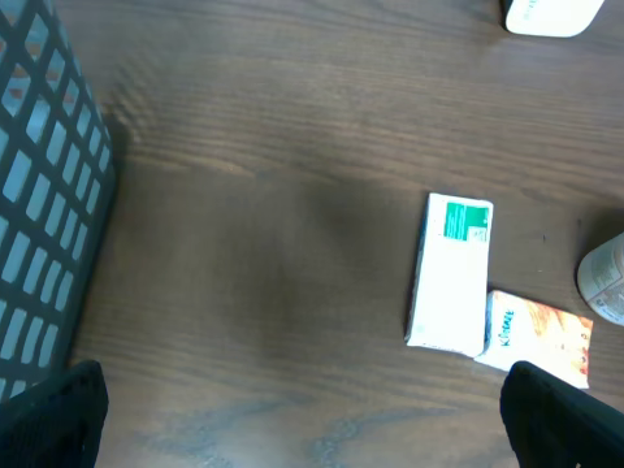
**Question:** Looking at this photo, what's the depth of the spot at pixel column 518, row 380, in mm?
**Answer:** 91 mm.

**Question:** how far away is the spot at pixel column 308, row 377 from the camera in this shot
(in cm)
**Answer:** 31.1 cm.

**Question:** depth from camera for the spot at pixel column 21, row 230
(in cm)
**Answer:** 22.1 cm.

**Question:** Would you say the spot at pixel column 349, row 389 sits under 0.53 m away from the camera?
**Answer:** Yes.

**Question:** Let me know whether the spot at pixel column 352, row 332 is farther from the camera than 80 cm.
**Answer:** No.

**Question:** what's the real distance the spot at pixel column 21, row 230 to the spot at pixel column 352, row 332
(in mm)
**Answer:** 227 mm.

